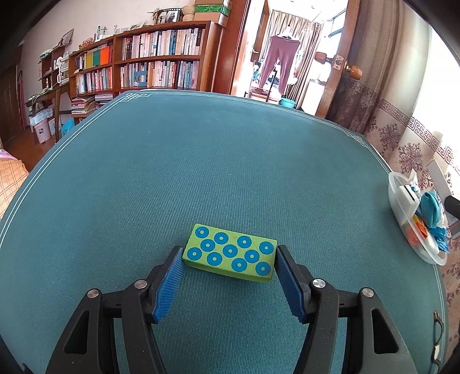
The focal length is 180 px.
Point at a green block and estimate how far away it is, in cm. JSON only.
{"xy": [230, 253], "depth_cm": 11.1}
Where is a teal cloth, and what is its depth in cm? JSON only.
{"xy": [241, 165], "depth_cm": 21.5}
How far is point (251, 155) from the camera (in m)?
0.23
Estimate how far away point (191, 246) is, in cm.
11.4
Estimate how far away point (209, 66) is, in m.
0.93
